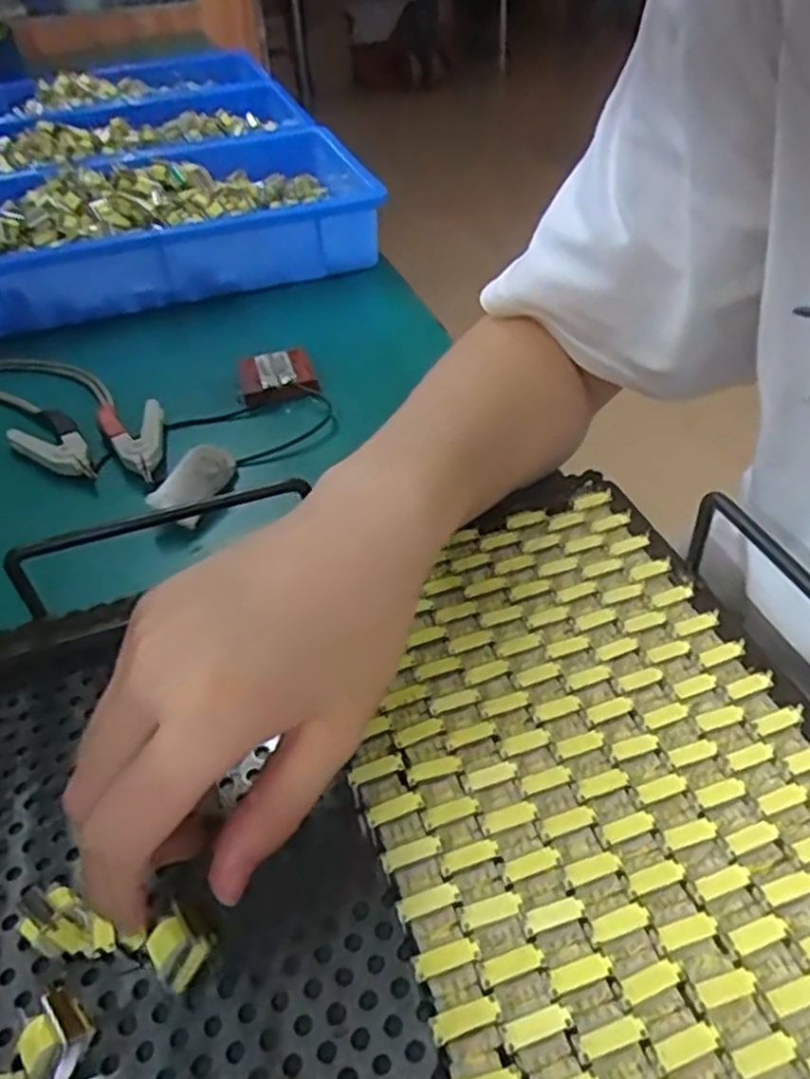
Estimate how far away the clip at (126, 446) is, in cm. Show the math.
Edge pixels: (150, 398), (150, 484)
Real size ≈ 5.1 cm
Apparent size = 484 - 398 = 86 px
Focal length ≈ 760 px
Depth = focal length · real size / apparent size = 760 · 5.1 / 86 = 45.1 cm
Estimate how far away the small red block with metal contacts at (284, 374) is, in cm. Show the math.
Edge pixels: (239, 386), (314, 370)
Real size ≈ 5.1 cm
Apparent size = √((314 - 239)² + (386 - 370)²) = 77 px
Depth = focal length · real size / apparent size = 760 · 5.1 / 77 = 50.3 cm
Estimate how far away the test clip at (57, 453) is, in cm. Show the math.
Edge pixels: (8, 444), (87, 444)
Real size ≈ 4.8 cm
Apparent size = 87 - 8 = 79 px
Depth = focal length · real size / apparent size = 760 · 4.8 / 79 = 46.2 cm
